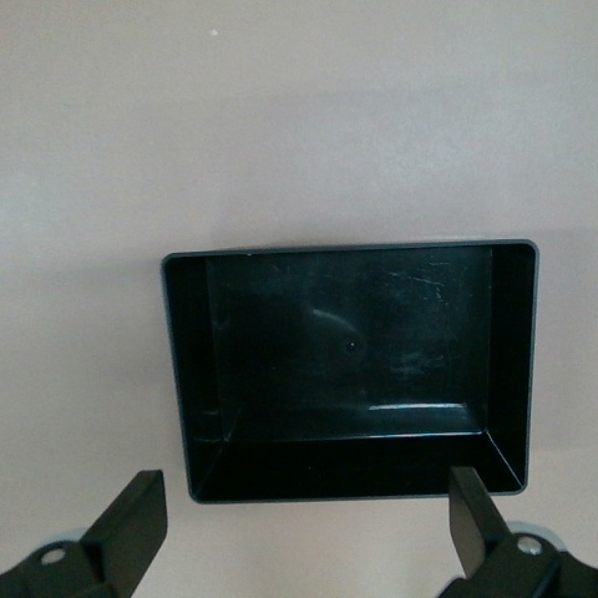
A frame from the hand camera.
Query: the box how wide
Reply in plain English.
Result: The box: about 321 mm.
Query: what is distance of the box to the camera
Reply in plain English.
Result: It's roughly 538 mm from the lens.
